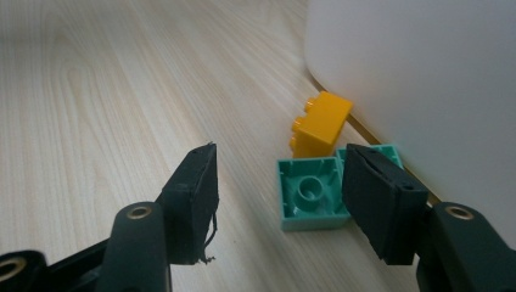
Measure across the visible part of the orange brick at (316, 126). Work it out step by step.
Actual size: about 2.5 cm
Edge pixels: (296, 118), (339, 136)
Size in the image = sqrt((339 - 296)^2 + (136 - 118)^2) = 47 px
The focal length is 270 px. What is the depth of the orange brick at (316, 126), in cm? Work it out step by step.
Distance from the camera = focal length * actual size / size in the image = 270 * 2.5 / 47 = 14.4 cm
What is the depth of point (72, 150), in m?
0.17
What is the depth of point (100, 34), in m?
0.23
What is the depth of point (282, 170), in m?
0.14
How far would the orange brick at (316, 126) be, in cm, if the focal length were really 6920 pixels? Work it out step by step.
Distance from the camera = focal length * actual size / size in the image = 6920 * 2.5 / 47 = 368.1 cm
